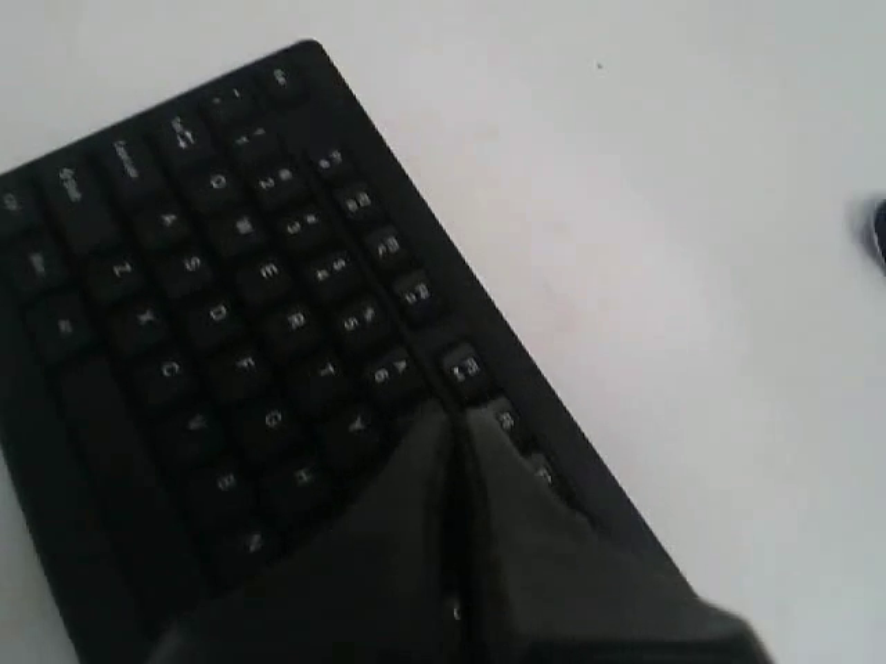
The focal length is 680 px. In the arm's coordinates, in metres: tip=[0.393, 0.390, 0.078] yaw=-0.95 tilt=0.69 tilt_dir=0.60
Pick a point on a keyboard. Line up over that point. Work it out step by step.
Keyboard: at (209, 318)
Spot straight below the gripper: (435, 513)
Offset right in the image ≈ -0.068 m
Offset up in the image ≈ 0.054 m
Image right, in the arm's axes = (cos(yaw), sin(yaw)) = (cos(-0.95), sin(-0.95)) = (0.582, -0.813)
Image up, in the arm's axes = (-sin(yaw), cos(yaw)) = (0.813, 0.582)
Move = offset right × image right + offset up × image up = -0.068 × (0.582, -0.813) + 0.054 × (0.813, 0.582) = (0.004, 0.087) m
Target = tip + move = (0.393, 0.390) + (0.004, 0.087) = (0.397, 0.477) m
Length of the move = √(0.004² + 0.087²) = 0.087 m
Lined up before the move (within 0.02 m)? 0.087 ≥ 0.02, so no
